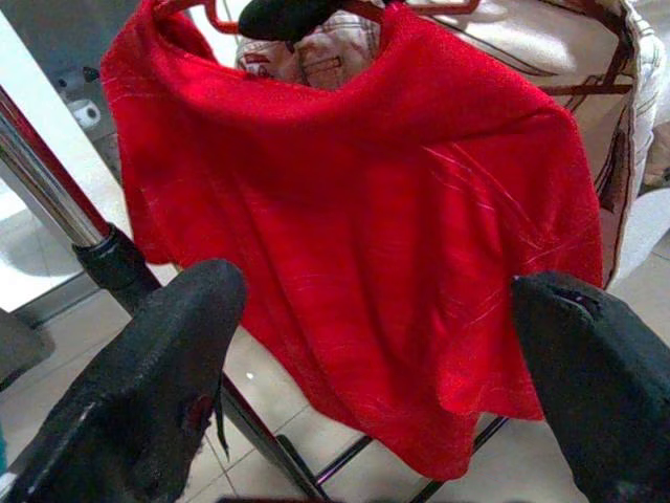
- Any shirt in view? Return a boolean.
- true
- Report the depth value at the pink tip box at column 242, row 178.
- can't see any pink tip box
- Do you think the spot at pixel column 372, row 189 or the spot at pixel column 66, row 115 is closer to the camera?
- the spot at pixel column 372, row 189
- Measure the spot at pixel column 498, row 257 to the spot at pixel column 572, row 238, straight line.
- about 38 mm
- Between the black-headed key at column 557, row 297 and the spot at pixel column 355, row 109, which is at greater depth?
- no black-headed key visible
